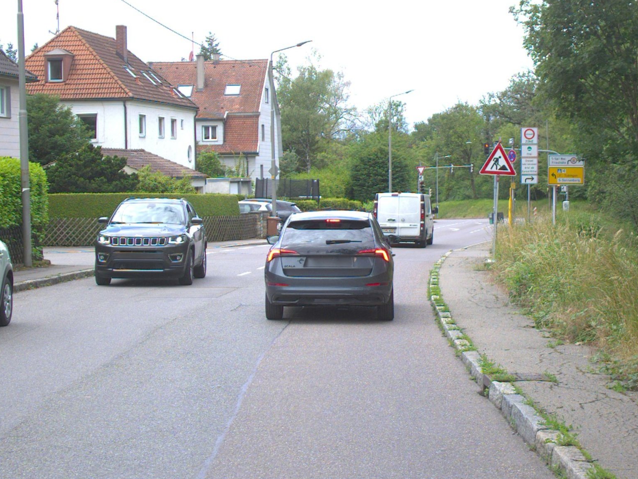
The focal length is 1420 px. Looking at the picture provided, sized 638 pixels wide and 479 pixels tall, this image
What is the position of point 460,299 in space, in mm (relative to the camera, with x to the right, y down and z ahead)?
(2286, 958, 22918)

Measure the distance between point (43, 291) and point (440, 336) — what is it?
391 inches

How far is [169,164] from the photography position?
6622 cm

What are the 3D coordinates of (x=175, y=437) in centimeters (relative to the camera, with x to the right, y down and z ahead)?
(-97, 133, 958)

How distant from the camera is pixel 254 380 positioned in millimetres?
12817

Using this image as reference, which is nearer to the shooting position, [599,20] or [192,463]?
[192,463]

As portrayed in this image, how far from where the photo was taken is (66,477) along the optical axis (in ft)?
26.6

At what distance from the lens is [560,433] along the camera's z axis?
9.20 m

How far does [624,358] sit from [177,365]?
4.30 metres

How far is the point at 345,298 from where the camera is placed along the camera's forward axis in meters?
17.7

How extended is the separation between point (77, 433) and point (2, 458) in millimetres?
1019

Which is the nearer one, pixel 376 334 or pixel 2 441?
pixel 2 441

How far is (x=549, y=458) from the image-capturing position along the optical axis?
9.02m

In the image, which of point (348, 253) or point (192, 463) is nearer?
point (192, 463)

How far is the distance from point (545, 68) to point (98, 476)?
32.0 metres

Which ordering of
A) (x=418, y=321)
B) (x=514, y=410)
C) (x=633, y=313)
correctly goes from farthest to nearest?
(x=418, y=321) → (x=633, y=313) → (x=514, y=410)

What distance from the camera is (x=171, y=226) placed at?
2664 centimetres

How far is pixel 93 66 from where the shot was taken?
247ft

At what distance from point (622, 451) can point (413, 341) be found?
7942 millimetres

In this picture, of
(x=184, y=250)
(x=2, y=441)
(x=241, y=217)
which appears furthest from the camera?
(x=241, y=217)

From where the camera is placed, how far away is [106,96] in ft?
242

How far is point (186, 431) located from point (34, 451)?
1285 millimetres

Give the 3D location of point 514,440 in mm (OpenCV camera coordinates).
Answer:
(1347, 1375, 9780)
